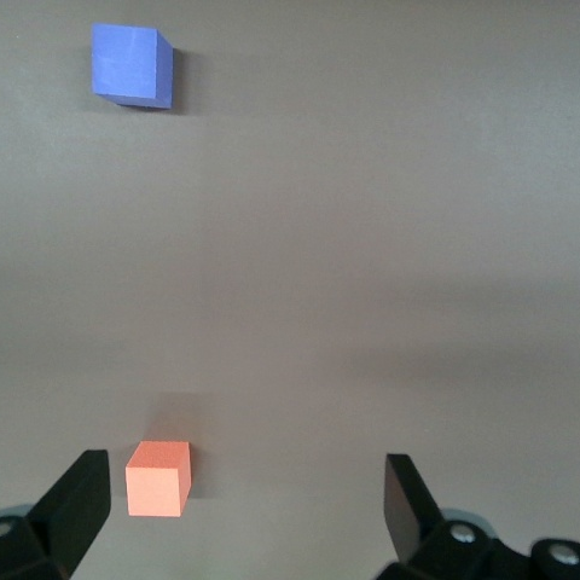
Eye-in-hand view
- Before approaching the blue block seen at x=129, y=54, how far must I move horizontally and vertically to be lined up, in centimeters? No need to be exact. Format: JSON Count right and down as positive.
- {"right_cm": -13, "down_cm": -24}
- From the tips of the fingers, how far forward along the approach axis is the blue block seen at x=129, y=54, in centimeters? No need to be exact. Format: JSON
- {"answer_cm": 29}
